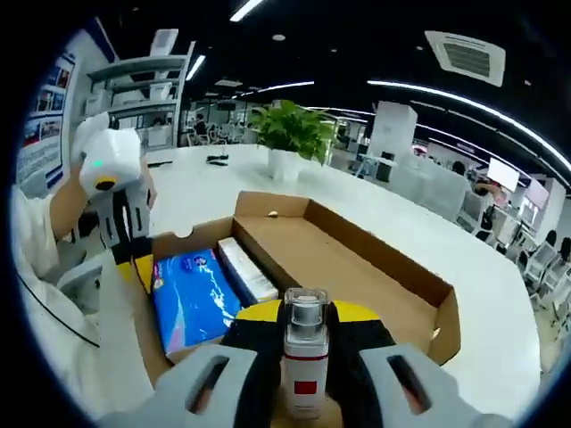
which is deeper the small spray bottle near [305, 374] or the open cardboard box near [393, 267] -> open cardboard box
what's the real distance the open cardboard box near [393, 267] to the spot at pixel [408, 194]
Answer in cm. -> 84.7
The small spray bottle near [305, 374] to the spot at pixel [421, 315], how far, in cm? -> 17.6
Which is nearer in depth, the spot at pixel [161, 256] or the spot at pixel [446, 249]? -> spot at pixel [161, 256]
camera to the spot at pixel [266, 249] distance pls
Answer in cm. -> 20.6
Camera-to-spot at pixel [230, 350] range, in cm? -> 5.7
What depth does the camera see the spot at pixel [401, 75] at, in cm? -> 227.0
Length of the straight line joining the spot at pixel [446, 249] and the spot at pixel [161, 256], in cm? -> 71.5
